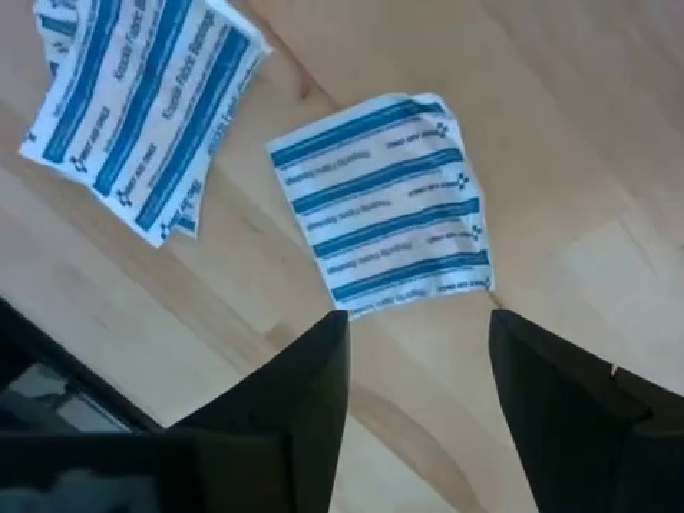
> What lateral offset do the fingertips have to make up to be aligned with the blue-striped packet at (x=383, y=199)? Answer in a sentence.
Lining my fingers up with the blue-striped packet at (x=383, y=199) takes a sideways move of 1.1 cm to the left.
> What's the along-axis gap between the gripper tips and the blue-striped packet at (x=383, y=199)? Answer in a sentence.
In the pointing direction, the distance still to close between the jaws and the blue-striped packet at (x=383, y=199) is 4.4 cm.
